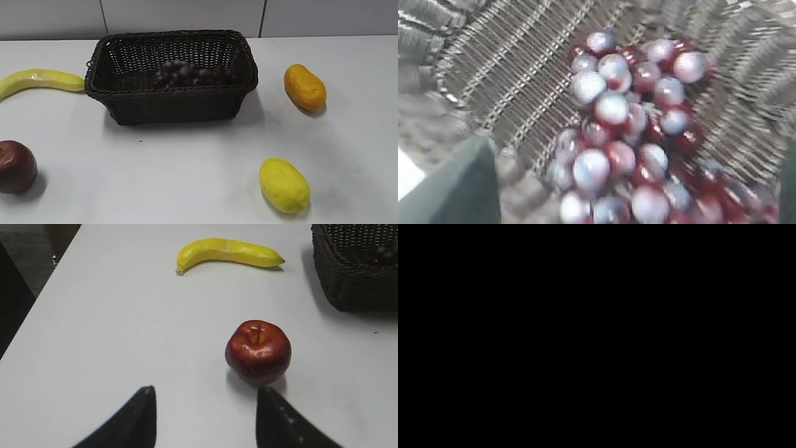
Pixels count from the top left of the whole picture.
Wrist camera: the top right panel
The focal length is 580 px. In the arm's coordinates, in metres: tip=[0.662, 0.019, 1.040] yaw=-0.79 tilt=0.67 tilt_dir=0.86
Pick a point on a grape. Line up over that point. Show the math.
Grape: at (641, 142)
Spot straight below the gripper: (658, 197)
Offset right in the picture ≈ -0.011 m
Offset up in the picture ≈ 0.035 m
Picture right, in the arm's axes = (cos(yaw), sin(yaw)) = (cos(-0.79), sin(-0.79)) = (0.704, -0.710)
Picture up, in the arm's axes = (-sin(yaw), cos(yaw)) = (0.710, 0.704)
Move = offset right × picture right + offset up × picture up = -0.011 × (0.704, -0.710) + 0.035 × (0.710, 0.704) = (0.017, 0.032) m
Goal = tip + move = (0.662, 0.019) + (0.017, 0.032) = (0.679, 0.051) m
Distance to move = √(0.017² + 0.032²) = 0.036 m
Lined up before the move (within 0.02 m)? 0.036 ≥ 0.02, so no
